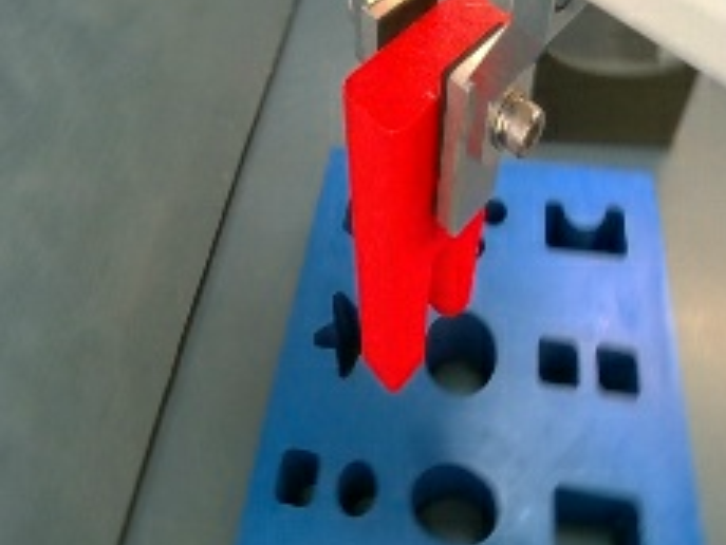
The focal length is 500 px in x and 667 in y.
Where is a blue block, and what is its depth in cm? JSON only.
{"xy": [508, 543], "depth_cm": 24.4}
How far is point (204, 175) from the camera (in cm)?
40.6
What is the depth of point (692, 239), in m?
0.371
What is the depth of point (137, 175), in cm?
36.2
